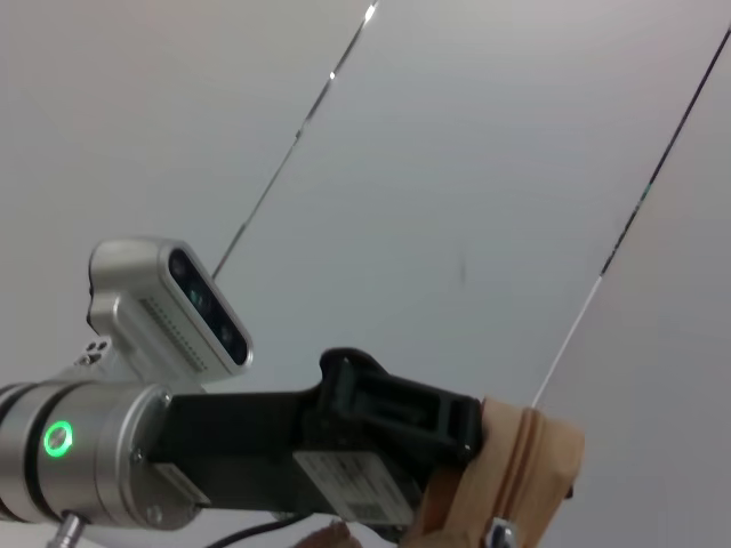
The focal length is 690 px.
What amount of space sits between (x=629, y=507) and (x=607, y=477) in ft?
0.146

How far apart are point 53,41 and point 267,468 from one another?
0.586 metres

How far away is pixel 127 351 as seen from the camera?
1.097 feet

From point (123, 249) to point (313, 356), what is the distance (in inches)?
17.97

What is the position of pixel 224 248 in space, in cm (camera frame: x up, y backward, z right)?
(2.9, -73.6, -15.8)

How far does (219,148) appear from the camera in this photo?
72.9cm

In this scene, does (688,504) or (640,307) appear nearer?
(688,504)

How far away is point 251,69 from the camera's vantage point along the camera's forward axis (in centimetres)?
73.4

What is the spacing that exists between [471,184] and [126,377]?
55.9cm

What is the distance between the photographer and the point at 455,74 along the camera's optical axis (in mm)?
804

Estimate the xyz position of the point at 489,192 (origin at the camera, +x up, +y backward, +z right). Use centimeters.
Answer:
(10.0, -82.4, 13.8)

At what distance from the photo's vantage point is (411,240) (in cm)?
79.7

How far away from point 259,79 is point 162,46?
0.101m

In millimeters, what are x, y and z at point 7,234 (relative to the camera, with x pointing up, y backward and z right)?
(40, -675, -353)

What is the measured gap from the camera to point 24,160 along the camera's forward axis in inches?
26.62

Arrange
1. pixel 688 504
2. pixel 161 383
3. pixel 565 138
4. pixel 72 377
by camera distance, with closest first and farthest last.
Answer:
pixel 72 377 < pixel 161 383 < pixel 688 504 < pixel 565 138

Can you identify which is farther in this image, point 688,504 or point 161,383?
point 688,504

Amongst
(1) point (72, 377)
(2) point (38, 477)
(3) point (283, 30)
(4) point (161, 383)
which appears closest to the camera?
(2) point (38, 477)

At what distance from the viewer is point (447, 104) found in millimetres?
802

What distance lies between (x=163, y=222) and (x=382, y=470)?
21.41 inches

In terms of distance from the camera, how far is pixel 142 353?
13.48 inches

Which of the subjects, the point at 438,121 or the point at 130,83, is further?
the point at 438,121

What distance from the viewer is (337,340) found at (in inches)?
30.62
